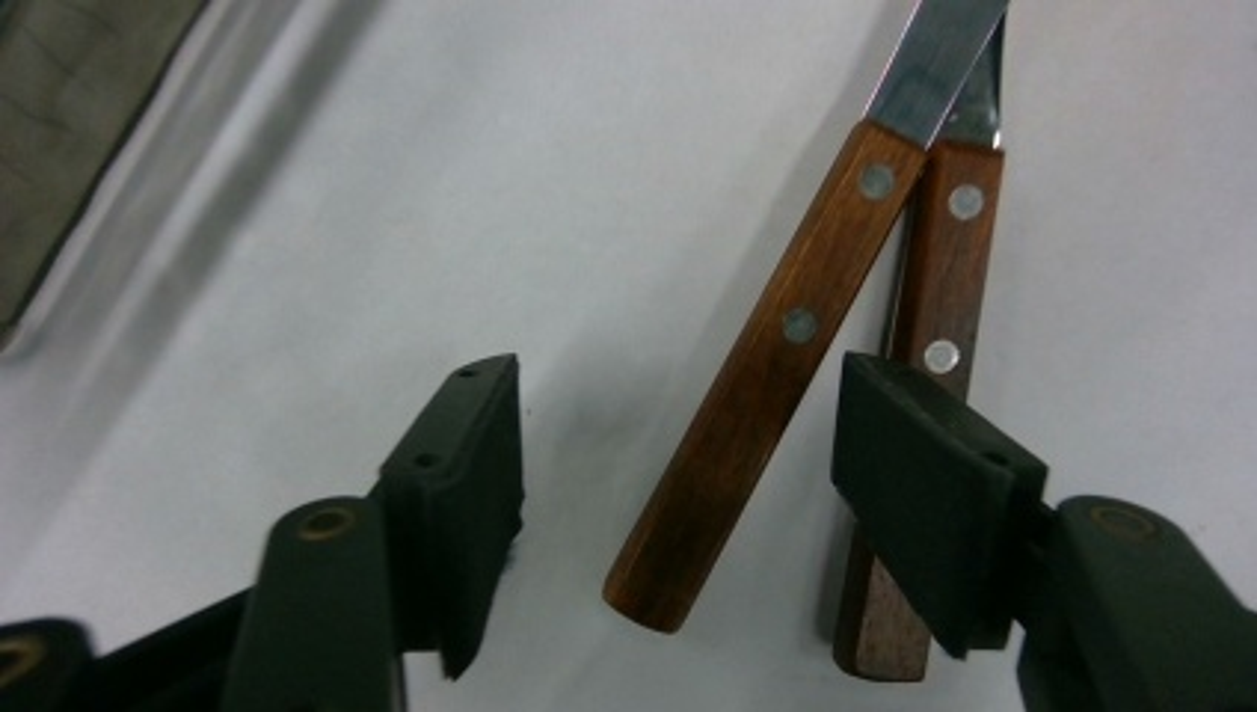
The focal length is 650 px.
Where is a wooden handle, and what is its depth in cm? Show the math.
Location: (686, 520)
Endpoints: (635, 617), (892, 136)
Apparent size = sqrt((892 - 635)^2 + (617 - 136)^2) = 545 px
Actual size ≈ 9.8 cm
Distance = focal length * actual size / apparent size = 650 * 9.8 / 545 = 11.7 cm
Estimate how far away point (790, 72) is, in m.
0.118
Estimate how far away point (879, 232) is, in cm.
11.3
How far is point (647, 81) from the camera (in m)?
0.118
